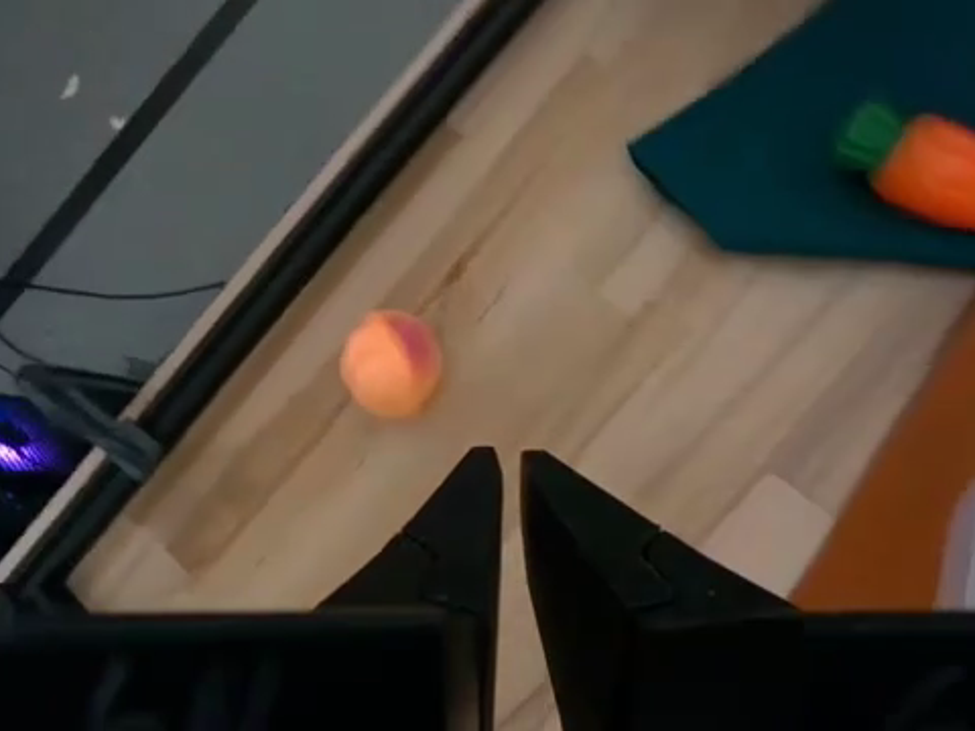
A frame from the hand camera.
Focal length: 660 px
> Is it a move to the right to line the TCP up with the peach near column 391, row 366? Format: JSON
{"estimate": false}
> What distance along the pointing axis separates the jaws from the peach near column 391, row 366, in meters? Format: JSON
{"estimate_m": 0.202}
